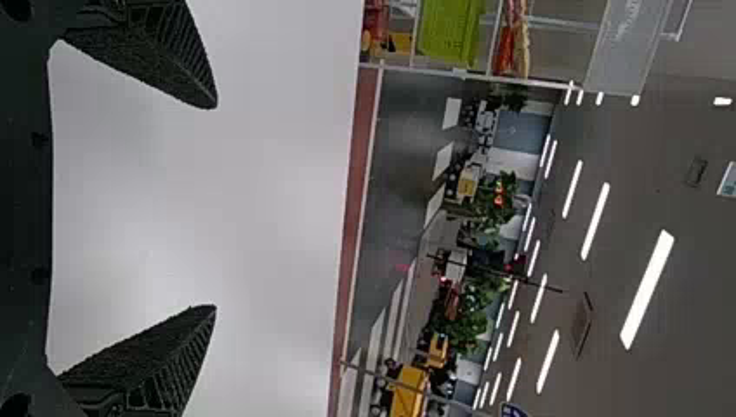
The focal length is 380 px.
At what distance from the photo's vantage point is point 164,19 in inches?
5.20

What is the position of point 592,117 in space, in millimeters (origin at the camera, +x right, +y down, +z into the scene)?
(4501, -1797, 7479)

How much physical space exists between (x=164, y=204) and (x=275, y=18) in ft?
0.636

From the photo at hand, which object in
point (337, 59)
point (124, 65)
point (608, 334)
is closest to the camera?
point (124, 65)

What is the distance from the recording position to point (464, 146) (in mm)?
8866

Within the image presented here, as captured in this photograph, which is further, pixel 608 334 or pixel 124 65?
pixel 608 334

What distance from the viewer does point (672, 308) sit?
319.3 centimetres

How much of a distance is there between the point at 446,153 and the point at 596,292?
11.281ft

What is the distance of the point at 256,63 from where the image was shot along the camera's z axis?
327 mm

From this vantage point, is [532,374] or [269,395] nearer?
[269,395]

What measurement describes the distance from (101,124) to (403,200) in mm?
4600

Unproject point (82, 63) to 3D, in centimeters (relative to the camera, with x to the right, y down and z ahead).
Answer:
(-15.1, -7.6, 19.6)

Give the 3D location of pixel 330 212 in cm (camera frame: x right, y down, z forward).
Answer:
(-5.6, 0.9, 55.8)

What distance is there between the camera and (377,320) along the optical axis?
189.64 inches

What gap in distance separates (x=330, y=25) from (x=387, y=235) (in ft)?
13.127

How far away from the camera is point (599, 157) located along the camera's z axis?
6347 mm

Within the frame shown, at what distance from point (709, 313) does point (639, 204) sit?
1928 millimetres

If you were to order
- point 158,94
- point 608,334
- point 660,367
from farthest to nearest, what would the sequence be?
point 608,334
point 660,367
point 158,94

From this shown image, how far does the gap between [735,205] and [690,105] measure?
1.519m

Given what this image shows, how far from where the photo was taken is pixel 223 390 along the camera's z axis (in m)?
0.389

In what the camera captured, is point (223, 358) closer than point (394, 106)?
Yes

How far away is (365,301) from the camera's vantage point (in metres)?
4.079

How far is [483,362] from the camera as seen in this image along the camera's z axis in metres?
8.796
